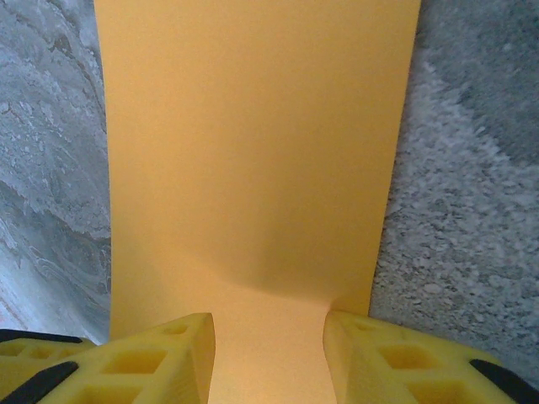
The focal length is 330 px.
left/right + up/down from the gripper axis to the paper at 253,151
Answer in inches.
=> Left 0.2 inches and up 1.8 inches.
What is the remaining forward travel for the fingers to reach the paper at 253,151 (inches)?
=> About 0.6 inches.
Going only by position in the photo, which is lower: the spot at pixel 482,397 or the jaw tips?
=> The spot at pixel 482,397.
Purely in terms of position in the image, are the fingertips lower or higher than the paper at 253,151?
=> Lower.
